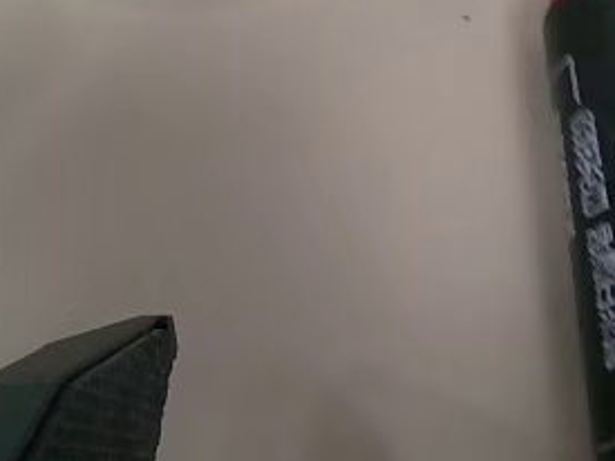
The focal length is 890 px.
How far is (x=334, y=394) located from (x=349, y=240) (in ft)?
0.084

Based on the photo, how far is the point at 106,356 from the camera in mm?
86

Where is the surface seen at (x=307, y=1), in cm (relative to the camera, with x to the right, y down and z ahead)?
(0.0, -4.1, 15.9)

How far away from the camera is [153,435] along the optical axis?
96 mm

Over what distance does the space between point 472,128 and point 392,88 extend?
0.016 meters

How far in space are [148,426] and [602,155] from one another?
0.075 m

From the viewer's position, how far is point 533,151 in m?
0.146

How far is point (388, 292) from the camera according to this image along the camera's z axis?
132 millimetres

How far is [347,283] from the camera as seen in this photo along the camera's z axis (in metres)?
0.133

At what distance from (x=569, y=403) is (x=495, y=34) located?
6.9cm

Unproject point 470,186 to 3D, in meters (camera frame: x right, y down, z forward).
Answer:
(0.027, -0.007, 0.142)

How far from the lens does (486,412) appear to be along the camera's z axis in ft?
0.401

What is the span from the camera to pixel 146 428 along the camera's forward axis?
0.310 feet

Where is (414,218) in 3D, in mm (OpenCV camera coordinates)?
(17, -2, 139)

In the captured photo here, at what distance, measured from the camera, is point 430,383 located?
0.409ft

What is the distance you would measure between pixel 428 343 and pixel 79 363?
0.196 ft

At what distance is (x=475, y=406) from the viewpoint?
0.123m
